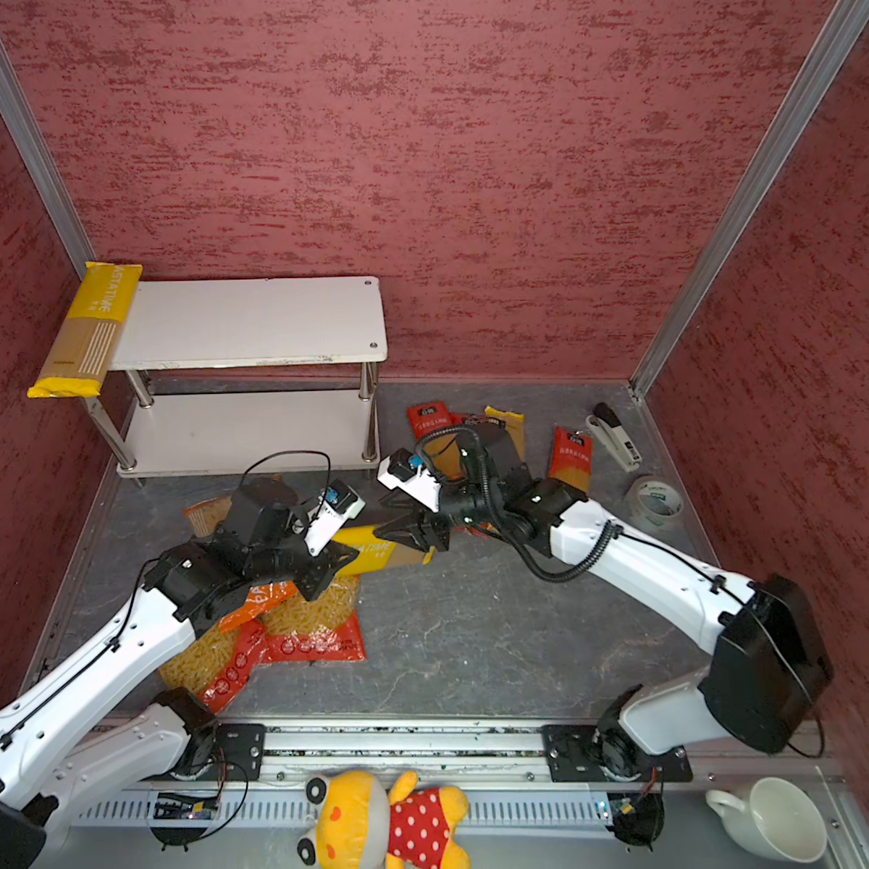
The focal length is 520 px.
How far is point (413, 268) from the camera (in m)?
1.020
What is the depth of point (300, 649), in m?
0.817
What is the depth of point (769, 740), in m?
0.441
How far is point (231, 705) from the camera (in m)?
0.777
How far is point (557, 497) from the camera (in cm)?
60.0
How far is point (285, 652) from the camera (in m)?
0.817
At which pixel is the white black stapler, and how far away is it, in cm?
(601, 420), 111.7 cm
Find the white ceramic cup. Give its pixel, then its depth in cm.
(773, 812), 70.7 cm
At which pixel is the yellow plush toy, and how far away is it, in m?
(363, 820), 0.640 m
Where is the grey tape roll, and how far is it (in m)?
(655, 502), 1.030 m
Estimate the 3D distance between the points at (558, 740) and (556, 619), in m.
0.187
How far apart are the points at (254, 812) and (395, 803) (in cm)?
19.9
